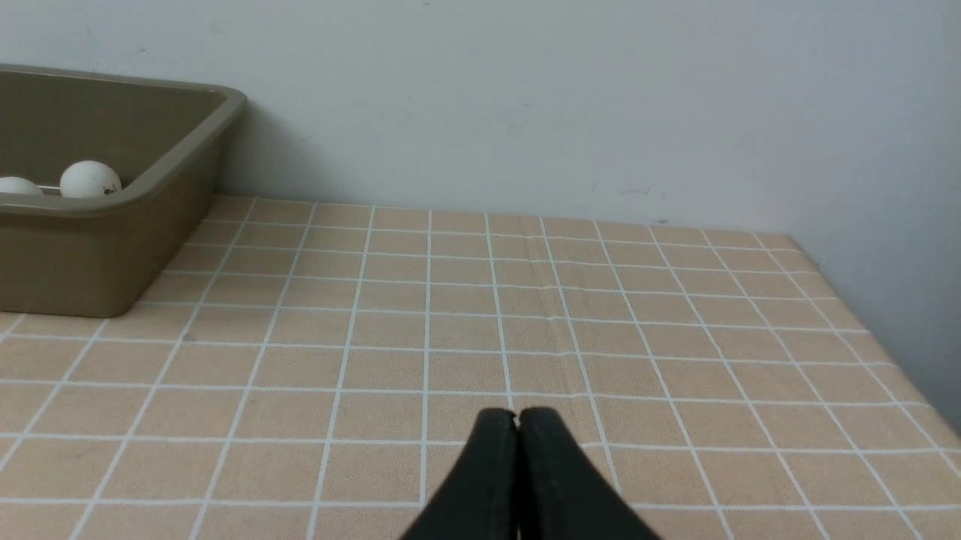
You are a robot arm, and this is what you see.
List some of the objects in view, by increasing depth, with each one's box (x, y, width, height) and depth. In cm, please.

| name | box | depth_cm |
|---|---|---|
| brown plastic bin | [0, 64, 246, 253] | 37.4 |
| white ball | [0, 176, 44, 19] | 46.5 |
| white ball | [60, 160, 62, 38] | 48.7 |

